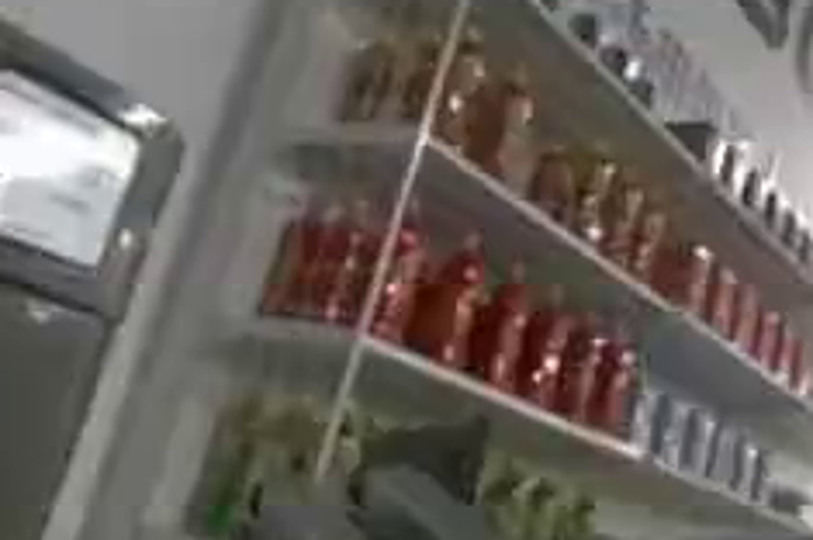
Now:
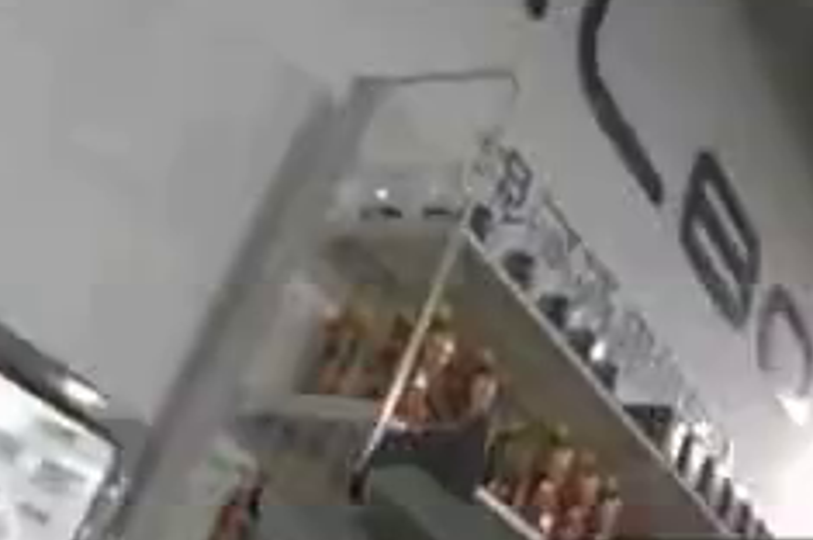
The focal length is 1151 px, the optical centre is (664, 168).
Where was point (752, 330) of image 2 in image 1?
[791, 48]
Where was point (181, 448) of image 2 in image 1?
[234, 180]
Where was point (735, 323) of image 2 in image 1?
[773, 42]
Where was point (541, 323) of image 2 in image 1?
[572, 44]
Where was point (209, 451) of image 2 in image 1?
[260, 183]
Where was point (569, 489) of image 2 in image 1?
[612, 203]
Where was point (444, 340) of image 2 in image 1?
[474, 63]
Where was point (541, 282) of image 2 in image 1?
[569, 2]
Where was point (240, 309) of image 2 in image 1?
[274, 47]
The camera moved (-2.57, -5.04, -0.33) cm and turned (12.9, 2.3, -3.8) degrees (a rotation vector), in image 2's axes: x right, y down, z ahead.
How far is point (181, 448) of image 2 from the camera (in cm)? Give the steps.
Match in image 1: (234, 180)
Lens distortion: small
Without the rotation = (234, 180) rotated by (-12.9, -2.3, 3.8) degrees = (160, 415)
Parallax in y = 415 - 448 = -33 px
Pixels from centre = 415 - 168 = 247 px
Depth = (focal length * move down - pixels from centre * move ahead) / parallax = (1151 * (-5.04) - 247 * (-0.33)) / (-33) = (-5801.04 - (-81.51)) / (-33) = -5719.53 / (-33) = 173.3 cm
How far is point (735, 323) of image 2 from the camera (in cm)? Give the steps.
Match in image 1: (773, 42)
Lens distortion: small
Without the rotation = (773, 42) rotated by (-12.9, -2.3, 3.8) degrees = (726, 308)
Parallax in y = 308 - 323 = -15 px
Pixels from centre = 308 - 168 = 140 px
Depth = (focal length * move down - pixels from centre * move ahead) / parallax = (1151 * (-5.04) - 140 * (-0.33)) / (-15) = (-5801.04 - (-46.2)) / (-15) = -5754.84 / (-15) = 383.7 cm
